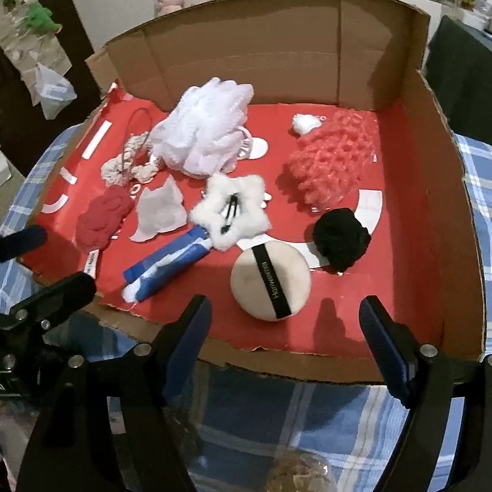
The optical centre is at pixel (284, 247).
**Express the location of the white fluffy puff relative to the camera as a 3D vector in centimetres, with the axes being x right, y down, z forward.**
(-2.2, -0.8, 17.8)

**Can you work out the 3D position of the black pompom relative to the camera? Please use x right, y down, z forward and give the numbers in centimetres.**
(3.5, 0.2, 15.2)

